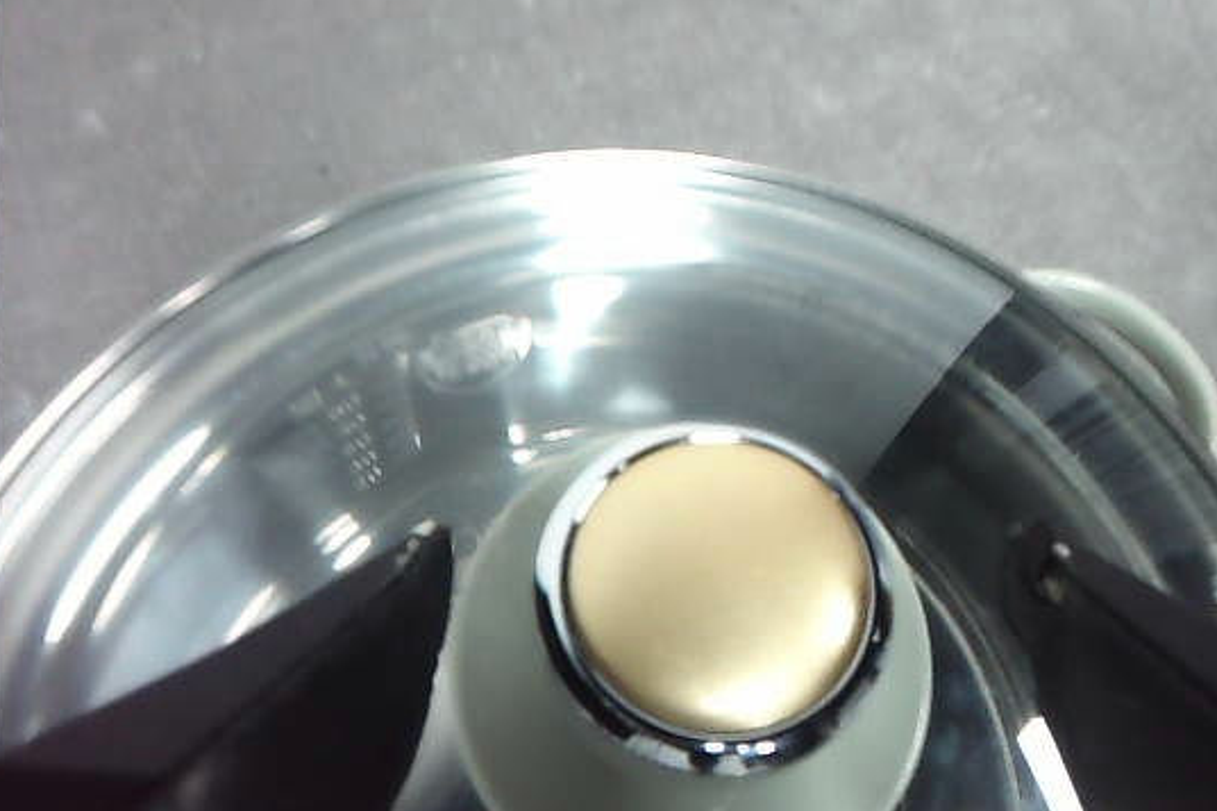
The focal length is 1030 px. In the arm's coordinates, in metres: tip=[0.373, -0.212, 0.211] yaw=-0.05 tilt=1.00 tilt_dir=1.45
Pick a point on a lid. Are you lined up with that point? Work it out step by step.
Lid: pixel (412, 362)
Spot straight below the gripper: (729, 555)
Offset right in the image ≈ -0.062 m
Offset up in the image ≈ 0.074 m
Image right, in the arm's axes = (cos(yaw), sin(yaw)) = (cos(-0.05), sin(-0.05)) = (0.999, -0.050)
Image up, in the arm's axes = (-sin(yaw), cos(yaw)) = (0.050, 0.999)
Move = offset right × image right + offset up × image up = -0.062 × (0.999, -0.050) + 0.074 × (0.050, 0.999) = (-0.058, 0.077) m
Target = tip + move = (0.373, -0.212) + (-0.058, 0.077) = (0.315, -0.135) m
Distance to move = √((-0.058)² + 0.077²) = 0.096 m
Lined up (within 0.02 m)? 0.096 ≥ 0.02, so no
